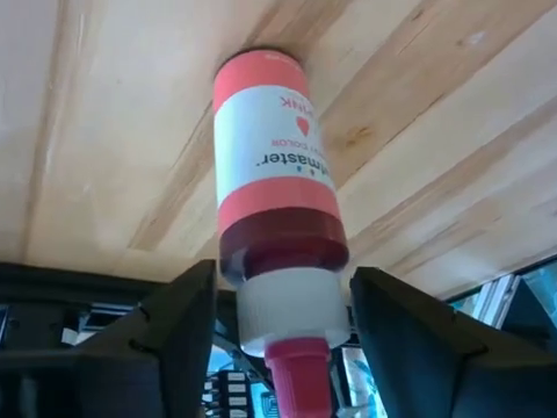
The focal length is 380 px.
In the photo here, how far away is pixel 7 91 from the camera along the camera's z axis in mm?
129

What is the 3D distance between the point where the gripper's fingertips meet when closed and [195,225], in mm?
124

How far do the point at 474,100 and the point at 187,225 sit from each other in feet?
0.519

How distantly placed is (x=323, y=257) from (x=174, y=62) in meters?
0.086

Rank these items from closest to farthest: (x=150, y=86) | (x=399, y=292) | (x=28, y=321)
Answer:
(x=399, y=292)
(x=150, y=86)
(x=28, y=321)

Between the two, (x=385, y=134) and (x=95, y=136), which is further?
(x=385, y=134)

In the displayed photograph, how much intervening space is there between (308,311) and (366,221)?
0.163 metres

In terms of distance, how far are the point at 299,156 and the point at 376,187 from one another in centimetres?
11.5

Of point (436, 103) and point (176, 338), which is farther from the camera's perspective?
point (436, 103)

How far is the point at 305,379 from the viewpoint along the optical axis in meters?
0.082

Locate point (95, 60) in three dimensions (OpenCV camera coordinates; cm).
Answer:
(-6.3, -5.1, 12.5)

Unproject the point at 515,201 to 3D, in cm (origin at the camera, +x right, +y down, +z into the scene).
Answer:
(14.7, -0.5, 24.2)

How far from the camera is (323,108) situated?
15.7cm

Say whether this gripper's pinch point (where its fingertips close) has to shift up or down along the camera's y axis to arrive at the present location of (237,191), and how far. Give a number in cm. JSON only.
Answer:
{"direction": "up", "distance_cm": 2.5}

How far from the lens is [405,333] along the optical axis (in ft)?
0.253

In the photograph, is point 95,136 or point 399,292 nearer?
point 399,292

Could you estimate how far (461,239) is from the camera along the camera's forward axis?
11.06 inches

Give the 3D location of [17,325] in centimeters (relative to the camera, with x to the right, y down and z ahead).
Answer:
(-15.9, 7.1, 21.6)

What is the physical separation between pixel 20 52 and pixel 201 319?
110 millimetres

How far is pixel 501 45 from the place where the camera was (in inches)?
5.62

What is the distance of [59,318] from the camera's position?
234mm

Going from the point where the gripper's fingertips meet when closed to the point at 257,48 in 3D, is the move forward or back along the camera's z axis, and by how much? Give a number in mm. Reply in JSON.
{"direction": "forward", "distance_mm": 20}

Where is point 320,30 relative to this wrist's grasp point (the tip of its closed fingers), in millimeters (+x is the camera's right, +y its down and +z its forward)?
(12, -80, 18)

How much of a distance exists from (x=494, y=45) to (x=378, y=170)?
73 millimetres

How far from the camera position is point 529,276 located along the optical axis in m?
0.365

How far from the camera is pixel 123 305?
0.262 m

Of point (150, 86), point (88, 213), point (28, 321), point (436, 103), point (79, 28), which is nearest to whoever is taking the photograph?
point (79, 28)
